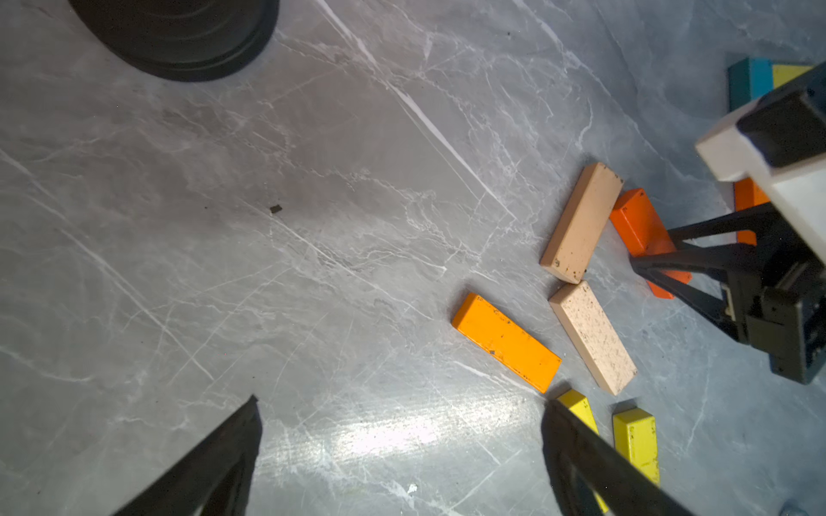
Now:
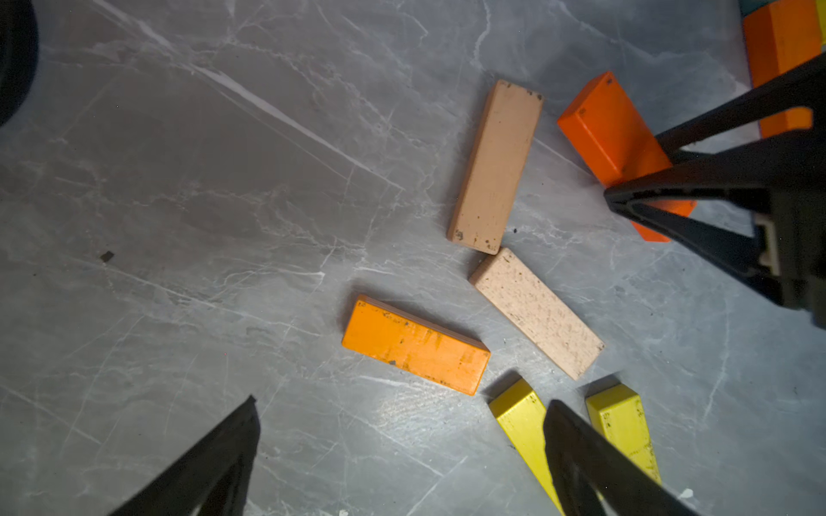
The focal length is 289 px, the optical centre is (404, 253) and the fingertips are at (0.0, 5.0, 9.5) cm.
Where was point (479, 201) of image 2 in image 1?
[574, 241]
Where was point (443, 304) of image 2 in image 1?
[527, 315]
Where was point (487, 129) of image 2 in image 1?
[586, 192]
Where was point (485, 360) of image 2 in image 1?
[557, 366]
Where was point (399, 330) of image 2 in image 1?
[502, 326]
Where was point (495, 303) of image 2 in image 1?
[572, 321]
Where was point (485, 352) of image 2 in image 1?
[558, 359]
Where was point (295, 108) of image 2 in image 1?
[454, 137]
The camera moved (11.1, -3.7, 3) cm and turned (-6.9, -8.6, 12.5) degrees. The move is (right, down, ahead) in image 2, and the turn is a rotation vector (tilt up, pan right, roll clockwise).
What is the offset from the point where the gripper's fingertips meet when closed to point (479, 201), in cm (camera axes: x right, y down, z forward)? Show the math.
Same point in image 1: (574, 241)
Lens distortion: small
Without the rotation = (574, 241) rotated by (6.9, 8.6, -12.5) degrees = (631, 156)
Shift in x = 631 - 479 = 152 px
Pixels from centre = 631 - 404 = 227 px
Depth = (focal length × move right - pixels from centre × move ahead) / shift = (289 × 11.1 - 227 × 3) / 152 = (3207.9 - 681) / 152 = 2526.9 / 152 = 16.6 cm
Right of the camera ≈ 4.4 cm
Down from the camera ≈ -2.8 cm
Offset = (right, down, depth) - fingertips = (4.4, -2.8, 16.6) - (0.0, 5.0, 9.5) = (4.4, -7.8, 7.1) cm
Is that point where the fingertips would close? no
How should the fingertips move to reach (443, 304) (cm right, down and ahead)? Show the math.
Same point in image 1: (527, 315)
Lens distortion: small
Without the rotation = (527, 315) rotated by (6.9, 8.6, -12.5) degrees = (588, 248)
Shift in x = 588 - 443 = 145 px
Pixels from centre = 588 - 404 = 184 px
Depth = (focal length × move right - pixels from centre × move ahead) / shift = (289 × 11.1 - 184 × 3) / 145 = (3207.9 - 552) / 145 = 2655.9 / 145 = 18.3 cm
Right of the camera ≈ 2.5 cm
Down from the camera ≈ 3.0 cm
Offset = (right, down, depth) - fingertips = (2.5, 3.0, 18.3) - (0.0, 5.0, 9.5) = (2.5, -2.0, 8.8) cm
Is that point where the fingertips would close? no
